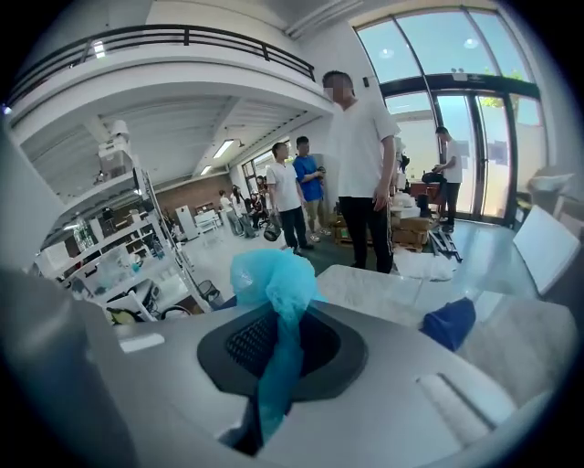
Query: What distance is the spot at pixel [411, 159] from the camera at? (in feet)
Result: About 6.3 ft.
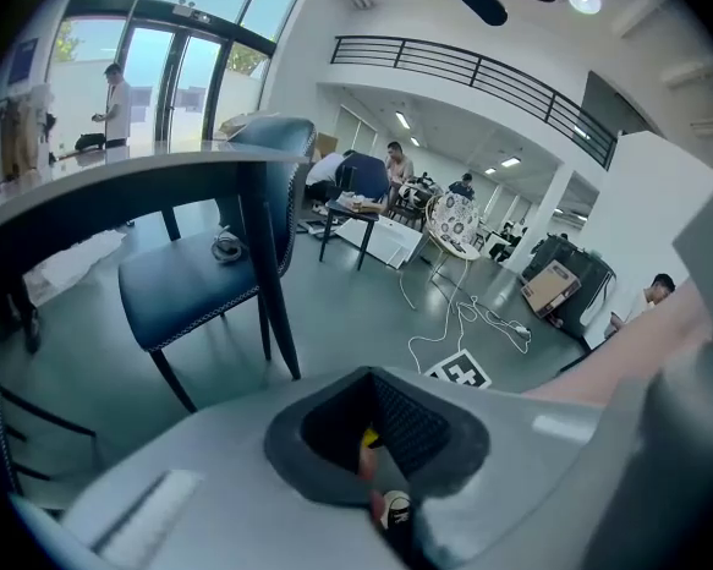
Query: What distance is the spot at pixel [443, 231] from the camera at? (in feet)
Result: About 4.0 ft.
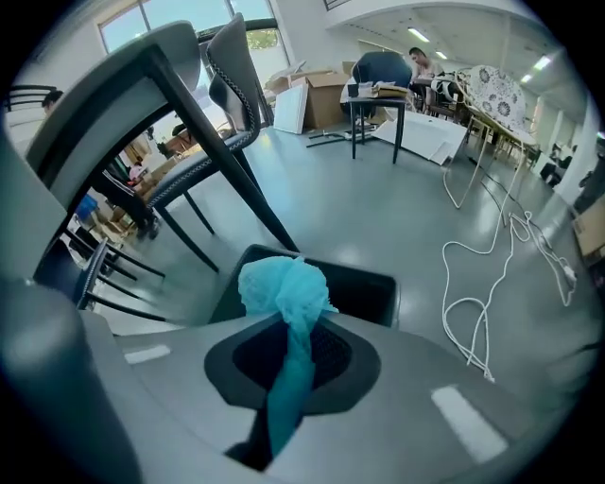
Query: What distance is the spot at pixel [195, 317] from the camera at? (in feet)
Result: About 1.6 ft.
